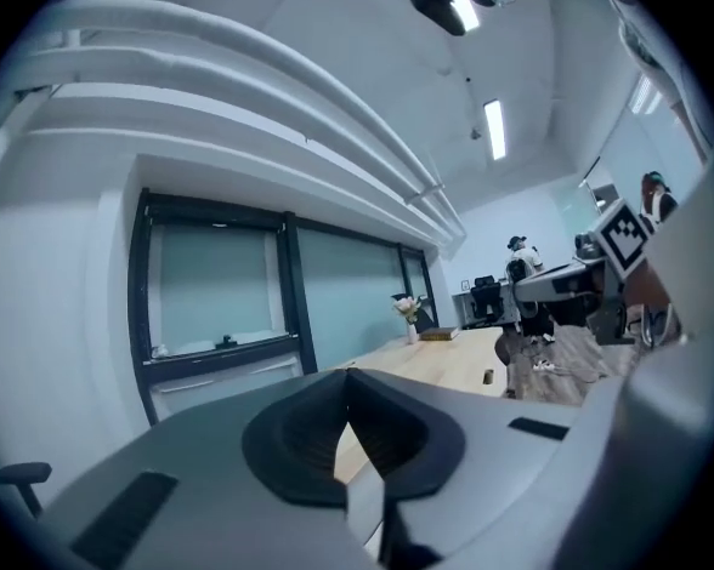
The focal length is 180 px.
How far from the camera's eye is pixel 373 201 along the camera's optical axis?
1.62m

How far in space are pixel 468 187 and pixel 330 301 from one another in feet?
13.22

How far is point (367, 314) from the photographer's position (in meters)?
1.74

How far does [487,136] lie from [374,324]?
353.6 centimetres

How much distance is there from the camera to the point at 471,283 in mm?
3540

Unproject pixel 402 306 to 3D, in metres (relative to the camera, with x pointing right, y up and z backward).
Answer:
(0.299, -0.139, -1.181)

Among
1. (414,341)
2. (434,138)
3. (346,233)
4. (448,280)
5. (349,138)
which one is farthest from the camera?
(448,280)

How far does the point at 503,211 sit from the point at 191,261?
4693mm

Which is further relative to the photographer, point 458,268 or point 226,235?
point 458,268

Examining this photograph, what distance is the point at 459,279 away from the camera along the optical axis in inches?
145.81

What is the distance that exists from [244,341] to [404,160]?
158.0 cm

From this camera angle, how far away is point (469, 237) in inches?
139.21

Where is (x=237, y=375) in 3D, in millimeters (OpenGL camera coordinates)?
(-629, -485, -800)

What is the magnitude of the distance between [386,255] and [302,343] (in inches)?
62.40

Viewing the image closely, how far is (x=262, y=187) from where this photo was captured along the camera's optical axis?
860mm

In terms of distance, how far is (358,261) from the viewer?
1.81 metres

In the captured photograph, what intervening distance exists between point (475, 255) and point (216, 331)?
4285 millimetres

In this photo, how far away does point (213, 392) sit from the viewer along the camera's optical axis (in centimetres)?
68.5

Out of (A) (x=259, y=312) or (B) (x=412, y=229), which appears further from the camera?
(B) (x=412, y=229)

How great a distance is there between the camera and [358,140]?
955 mm

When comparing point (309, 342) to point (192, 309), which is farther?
point (309, 342)

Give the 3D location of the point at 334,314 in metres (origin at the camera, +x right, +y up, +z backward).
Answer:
(-0.178, -0.237, -1.428)

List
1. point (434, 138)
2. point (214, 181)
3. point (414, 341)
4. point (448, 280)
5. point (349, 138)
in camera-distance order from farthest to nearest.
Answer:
point (448, 280) > point (434, 138) > point (414, 341) > point (349, 138) > point (214, 181)
